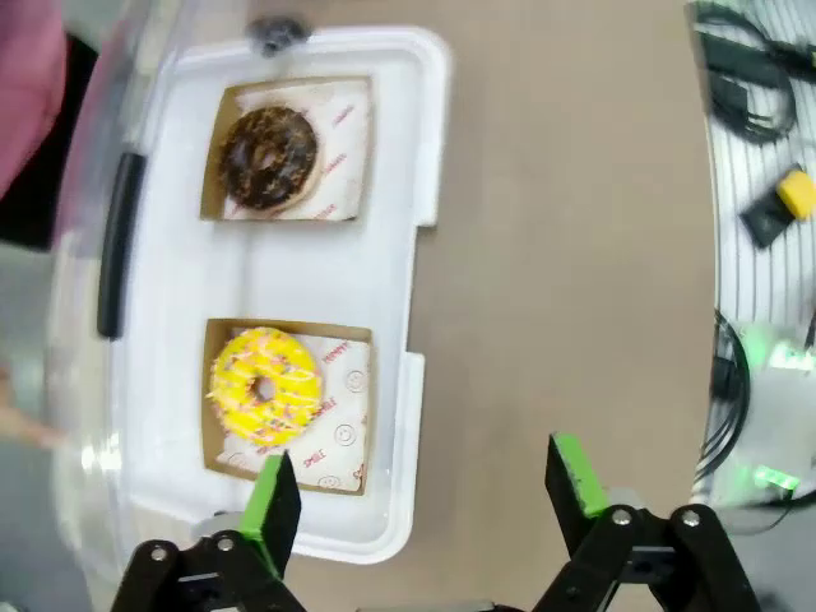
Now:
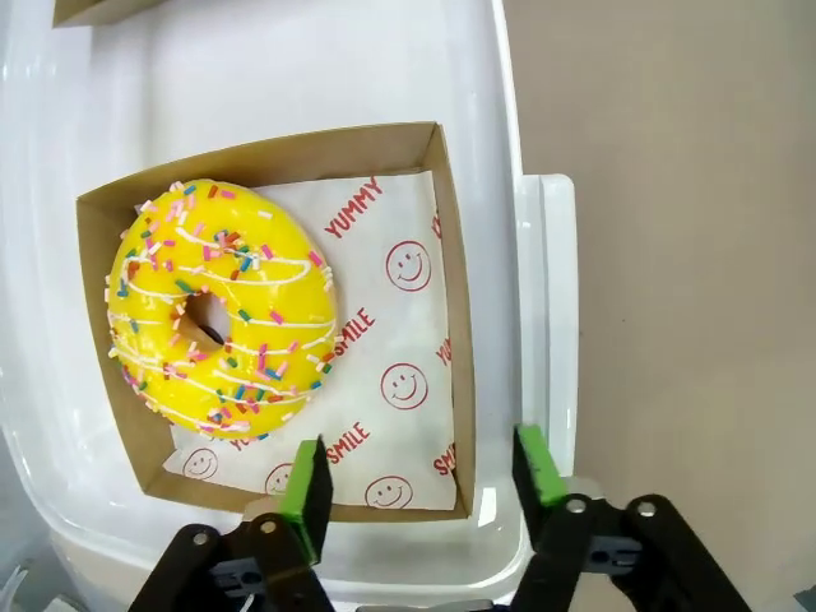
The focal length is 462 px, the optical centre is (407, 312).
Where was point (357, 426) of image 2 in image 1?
[321, 451]
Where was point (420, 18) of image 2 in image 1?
[378, 270]
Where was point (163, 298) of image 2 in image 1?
[245, 376]
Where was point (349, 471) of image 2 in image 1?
[313, 471]
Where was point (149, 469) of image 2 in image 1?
[210, 456]
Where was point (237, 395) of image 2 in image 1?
[271, 423]
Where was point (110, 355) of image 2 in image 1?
[207, 396]
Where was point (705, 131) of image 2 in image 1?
[509, 335]
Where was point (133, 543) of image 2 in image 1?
[176, 504]
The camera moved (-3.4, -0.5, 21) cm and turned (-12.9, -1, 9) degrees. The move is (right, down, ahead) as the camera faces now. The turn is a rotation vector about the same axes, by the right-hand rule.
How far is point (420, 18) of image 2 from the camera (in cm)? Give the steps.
Same point in image 1: (378, 270)
Lens distortion: too large to triangulate
Estimated depth ≈ 14.4 cm
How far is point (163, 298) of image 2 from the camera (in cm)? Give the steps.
Same point in image 1: (245, 376)
Lens distortion: too large to triangulate
Estimated depth ≈ 14.5 cm
